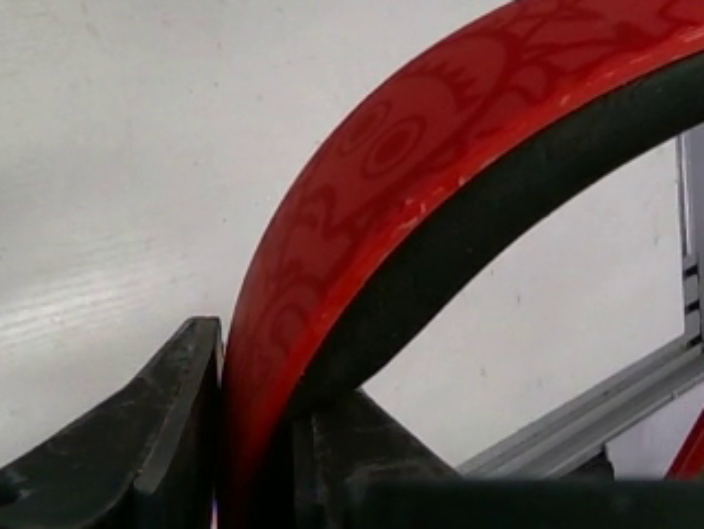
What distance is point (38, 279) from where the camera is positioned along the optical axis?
0.345 meters

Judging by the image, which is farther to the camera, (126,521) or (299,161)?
(299,161)

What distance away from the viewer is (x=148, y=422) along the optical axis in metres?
0.095

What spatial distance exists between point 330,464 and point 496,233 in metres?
0.033

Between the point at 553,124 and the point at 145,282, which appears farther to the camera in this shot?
the point at 145,282

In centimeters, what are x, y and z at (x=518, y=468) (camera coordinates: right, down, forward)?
(10.4, 12.8, 55.3)

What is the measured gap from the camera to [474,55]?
10.4 cm

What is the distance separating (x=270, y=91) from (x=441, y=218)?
32.4 cm

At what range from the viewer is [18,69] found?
0.328m

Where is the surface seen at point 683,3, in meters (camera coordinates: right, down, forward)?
(0.036, -0.029, 0.096)

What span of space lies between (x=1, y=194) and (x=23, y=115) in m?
0.033

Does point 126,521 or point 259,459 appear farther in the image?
point 259,459

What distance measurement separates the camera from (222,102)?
0.389 metres

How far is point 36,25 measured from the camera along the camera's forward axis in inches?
13.01

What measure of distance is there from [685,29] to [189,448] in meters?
0.071

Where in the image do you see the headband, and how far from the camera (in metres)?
(481, 113), 0.095 metres

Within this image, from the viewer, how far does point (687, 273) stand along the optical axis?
70.2 cm

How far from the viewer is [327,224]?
10.0cm
